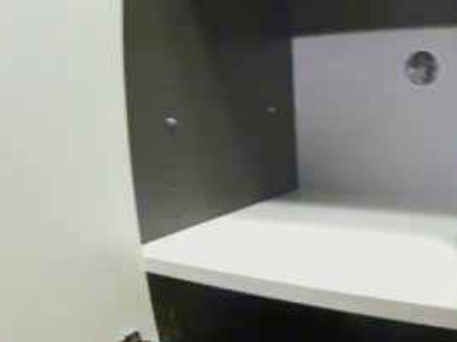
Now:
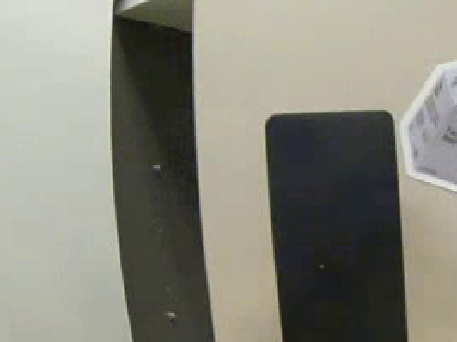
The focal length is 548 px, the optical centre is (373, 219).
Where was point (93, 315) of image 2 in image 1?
[90, 117]
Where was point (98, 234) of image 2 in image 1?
[103, 30]
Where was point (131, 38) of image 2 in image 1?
out of view
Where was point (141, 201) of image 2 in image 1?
[150, 7]
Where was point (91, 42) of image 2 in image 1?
out of view
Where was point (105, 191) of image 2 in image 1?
out of view
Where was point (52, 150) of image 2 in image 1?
out of view
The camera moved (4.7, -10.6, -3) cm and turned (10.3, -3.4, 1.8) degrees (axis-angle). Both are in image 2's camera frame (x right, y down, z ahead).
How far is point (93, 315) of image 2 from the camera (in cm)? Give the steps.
Same point in image 1: (90, 117)
Lens distortion: too large to triangulate
Estimated depth ~ 42.2 cm
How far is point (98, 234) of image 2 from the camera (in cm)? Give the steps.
Same point in image 1: (103, 30)
Lens distortion: too large to triangulate
Estimated depth ~ 43.6 cm
